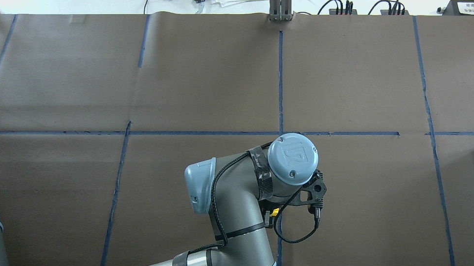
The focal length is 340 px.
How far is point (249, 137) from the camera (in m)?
0.89
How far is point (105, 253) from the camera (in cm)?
78.7
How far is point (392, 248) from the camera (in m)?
0.80
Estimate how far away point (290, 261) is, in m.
0.79
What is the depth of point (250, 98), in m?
0.93
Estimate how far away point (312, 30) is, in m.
1.02
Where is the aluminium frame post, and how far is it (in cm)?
(275, 7), 98.4 cm
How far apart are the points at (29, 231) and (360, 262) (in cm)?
77.3
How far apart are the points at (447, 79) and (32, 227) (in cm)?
113.2
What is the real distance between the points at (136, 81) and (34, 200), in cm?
39.5
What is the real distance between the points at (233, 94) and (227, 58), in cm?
12.3
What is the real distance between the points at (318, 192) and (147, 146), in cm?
48.9
